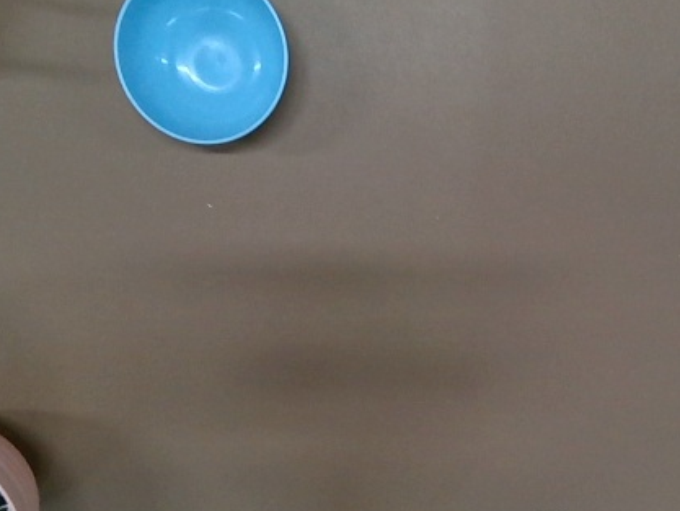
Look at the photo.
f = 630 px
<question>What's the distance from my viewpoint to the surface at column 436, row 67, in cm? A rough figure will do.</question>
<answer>55 centimeters</answer>
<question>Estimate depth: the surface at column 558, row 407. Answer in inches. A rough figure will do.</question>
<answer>24 inches</answer>
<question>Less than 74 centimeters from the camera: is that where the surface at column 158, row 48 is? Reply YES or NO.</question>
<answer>YES</answer>
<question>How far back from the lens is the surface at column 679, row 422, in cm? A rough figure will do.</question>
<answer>61 centimeters</answer>
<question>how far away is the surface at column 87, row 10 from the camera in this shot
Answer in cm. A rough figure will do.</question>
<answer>56 centimeters</answer>
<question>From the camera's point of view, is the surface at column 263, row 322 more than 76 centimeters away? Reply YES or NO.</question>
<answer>NO</answer>
